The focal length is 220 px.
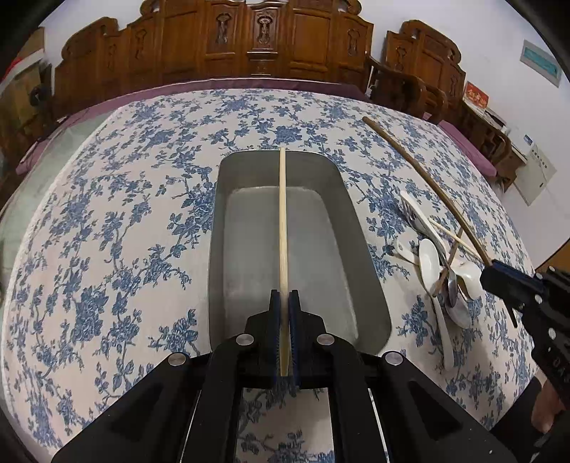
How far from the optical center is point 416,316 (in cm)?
19.2

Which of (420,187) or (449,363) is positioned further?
(420,187)

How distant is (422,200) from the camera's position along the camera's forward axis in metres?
0.298

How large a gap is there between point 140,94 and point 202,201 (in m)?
1.106

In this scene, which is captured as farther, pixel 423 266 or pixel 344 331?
pixel 423 266

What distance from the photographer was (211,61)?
0.806 m

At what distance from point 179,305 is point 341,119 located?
46.0cm

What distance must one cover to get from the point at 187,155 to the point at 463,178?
59.1cm

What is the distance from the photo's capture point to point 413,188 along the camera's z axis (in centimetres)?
31.2

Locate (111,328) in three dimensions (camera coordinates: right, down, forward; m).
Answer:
(-0.165, 0.083, 0.149)

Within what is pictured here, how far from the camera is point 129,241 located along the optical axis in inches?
7.95

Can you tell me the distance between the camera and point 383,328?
0.140 m

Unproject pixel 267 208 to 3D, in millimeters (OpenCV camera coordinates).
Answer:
(-20, -39, 244)

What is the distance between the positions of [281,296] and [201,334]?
0.298 ft

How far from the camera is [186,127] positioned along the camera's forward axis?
13.44 inches

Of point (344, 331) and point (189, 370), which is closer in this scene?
point (189, 370)

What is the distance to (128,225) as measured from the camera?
213 mm

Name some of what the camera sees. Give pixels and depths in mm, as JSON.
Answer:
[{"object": "pale wooden chopstick", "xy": [282, 220], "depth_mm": 155}, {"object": "grey metal tray", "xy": [228, 178], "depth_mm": 225}, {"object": "blue-flowered cloth", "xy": [124, 231], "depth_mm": 208}]
